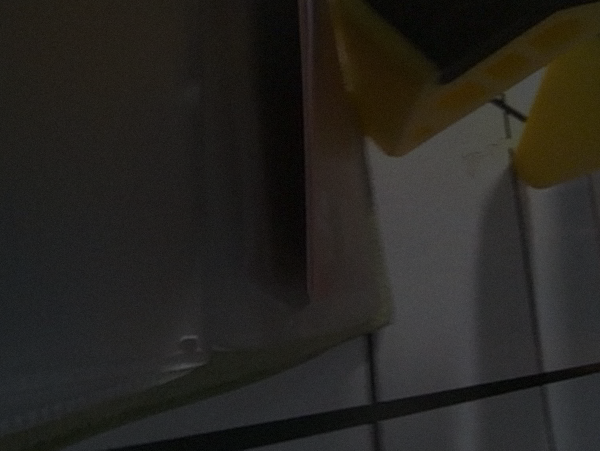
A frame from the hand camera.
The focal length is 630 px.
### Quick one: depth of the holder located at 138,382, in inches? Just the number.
3.8

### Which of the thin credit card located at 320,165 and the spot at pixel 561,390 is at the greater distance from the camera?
spot at pixel 561,390

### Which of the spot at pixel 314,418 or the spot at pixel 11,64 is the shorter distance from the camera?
spot at pixel 11,64

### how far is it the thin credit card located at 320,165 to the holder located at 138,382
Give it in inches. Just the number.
2.1

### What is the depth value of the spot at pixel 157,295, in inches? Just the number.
3.9

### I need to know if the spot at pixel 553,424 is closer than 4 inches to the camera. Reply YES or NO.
NO

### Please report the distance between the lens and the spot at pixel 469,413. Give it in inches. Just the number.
6.7

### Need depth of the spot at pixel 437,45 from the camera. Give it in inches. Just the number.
4.4

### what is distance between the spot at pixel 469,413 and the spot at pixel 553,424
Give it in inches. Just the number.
2.4

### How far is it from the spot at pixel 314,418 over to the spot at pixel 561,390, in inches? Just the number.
5.4

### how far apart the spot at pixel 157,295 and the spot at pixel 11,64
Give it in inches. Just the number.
1.5

